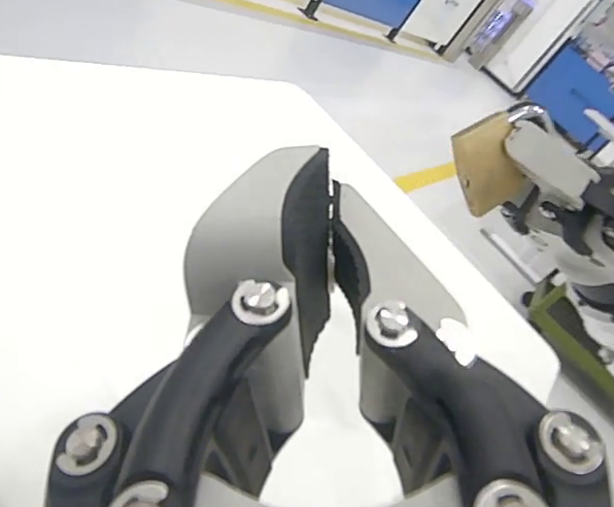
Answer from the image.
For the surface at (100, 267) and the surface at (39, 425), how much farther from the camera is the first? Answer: approximately 0.3 feet
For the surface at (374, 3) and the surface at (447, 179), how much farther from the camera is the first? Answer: approximately 3.9 feet
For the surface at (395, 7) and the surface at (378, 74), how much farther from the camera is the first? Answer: approximately 2.8 feet
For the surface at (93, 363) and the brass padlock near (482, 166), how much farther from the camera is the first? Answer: approximately 0.3 feet
